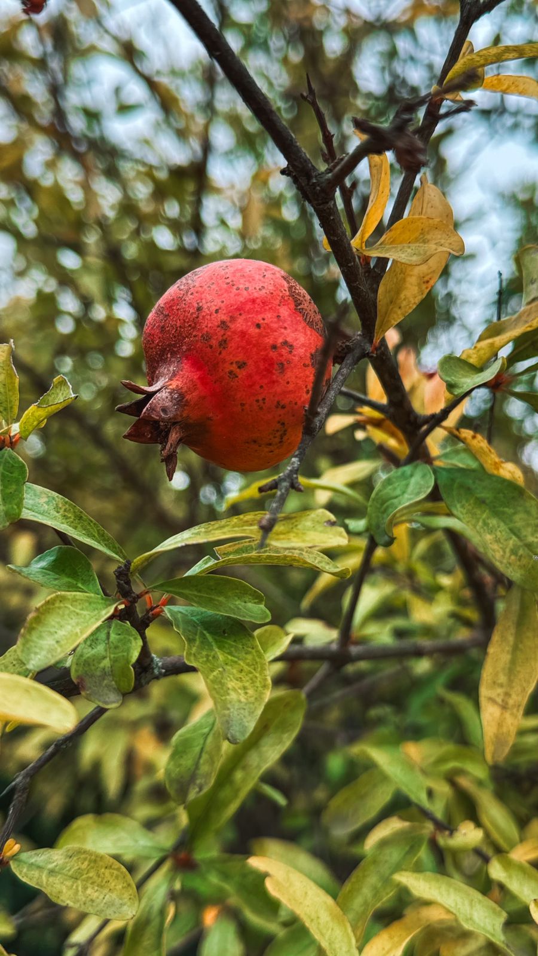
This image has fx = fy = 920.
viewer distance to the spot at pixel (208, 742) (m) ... 0.393
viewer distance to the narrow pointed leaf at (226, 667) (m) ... 0.305
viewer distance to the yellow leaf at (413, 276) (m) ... 0.349
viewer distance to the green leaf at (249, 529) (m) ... 0.326
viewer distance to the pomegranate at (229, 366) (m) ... 0.322
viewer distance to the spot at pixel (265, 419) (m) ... 0.326
